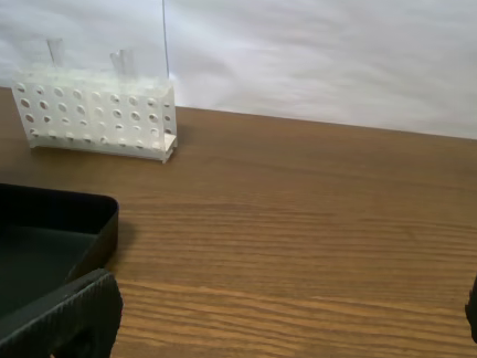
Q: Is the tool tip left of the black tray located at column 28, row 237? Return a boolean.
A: False
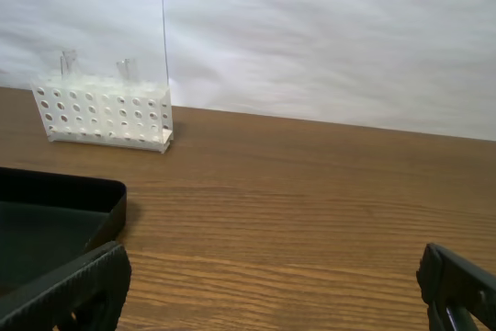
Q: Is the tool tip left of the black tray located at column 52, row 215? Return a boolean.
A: False
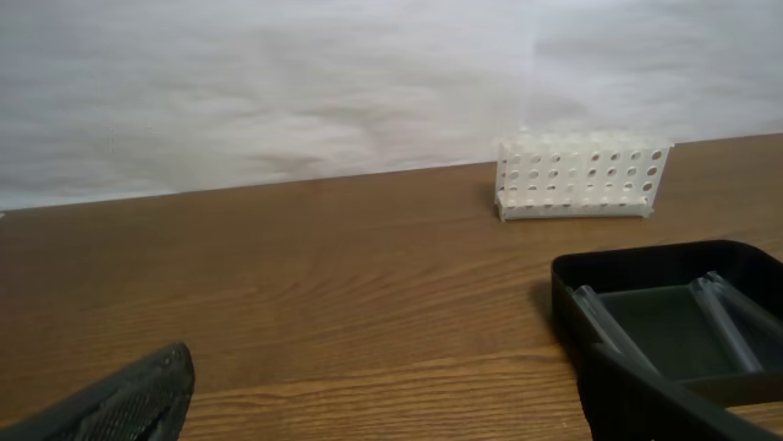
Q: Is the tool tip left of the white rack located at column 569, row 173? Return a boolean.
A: True
